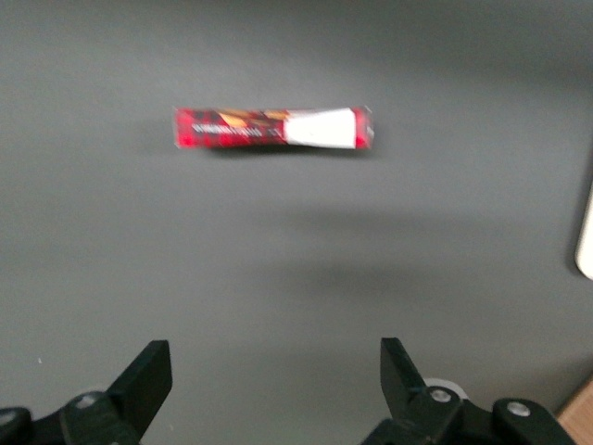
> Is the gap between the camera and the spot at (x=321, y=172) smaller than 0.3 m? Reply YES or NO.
NO.
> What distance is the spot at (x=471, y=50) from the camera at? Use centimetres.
About 45.8 cm.
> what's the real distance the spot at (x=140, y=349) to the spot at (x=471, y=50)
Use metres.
About 0.641 m.
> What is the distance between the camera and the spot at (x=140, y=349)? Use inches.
About 22.3 in.
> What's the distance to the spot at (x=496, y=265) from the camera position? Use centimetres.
About 52.8 cm.
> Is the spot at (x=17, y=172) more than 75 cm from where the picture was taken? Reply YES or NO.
NO.
